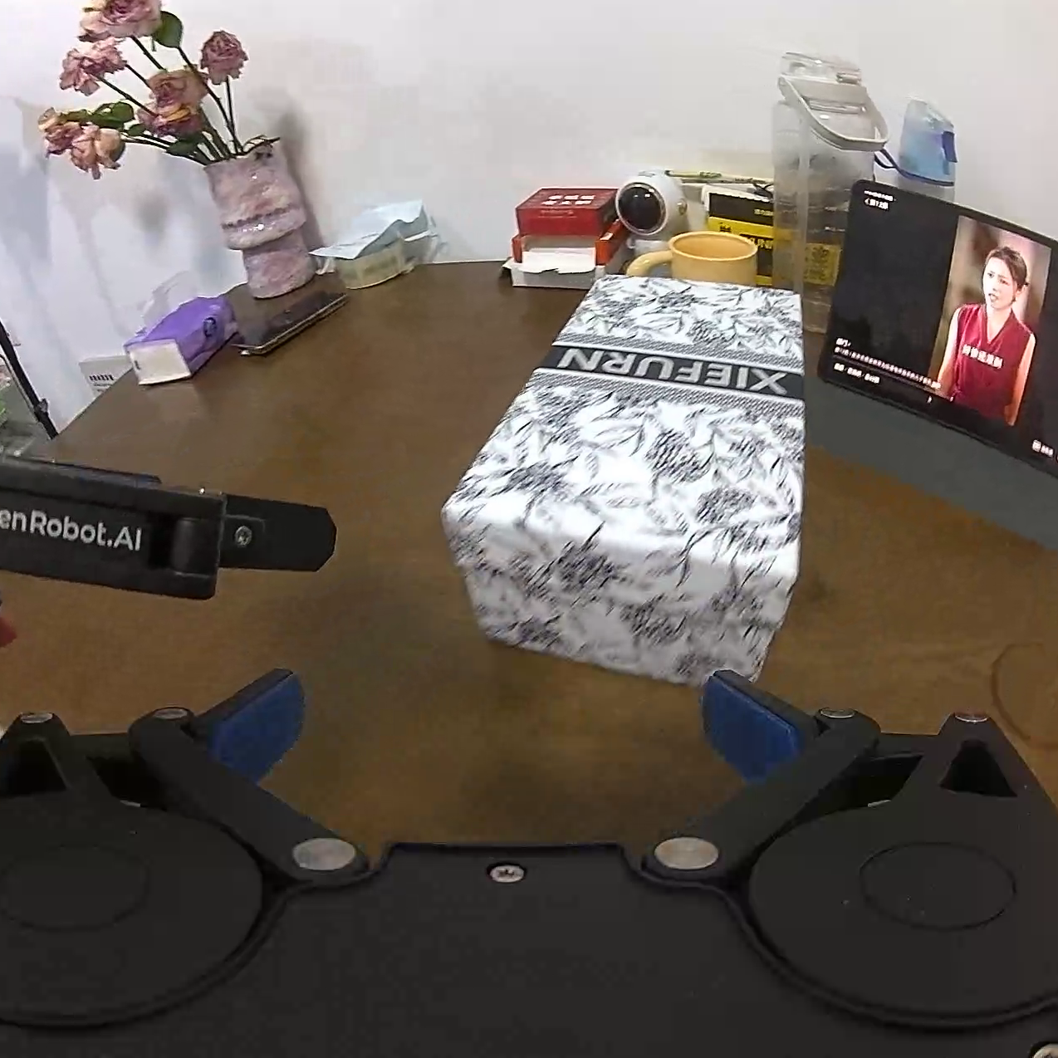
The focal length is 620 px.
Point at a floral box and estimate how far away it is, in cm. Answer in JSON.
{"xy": [620, 527], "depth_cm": 25.2}
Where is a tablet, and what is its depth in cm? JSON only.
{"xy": [971, 321], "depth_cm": 37.4}
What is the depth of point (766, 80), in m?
0.515
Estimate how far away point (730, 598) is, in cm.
24.3
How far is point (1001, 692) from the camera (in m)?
0.255
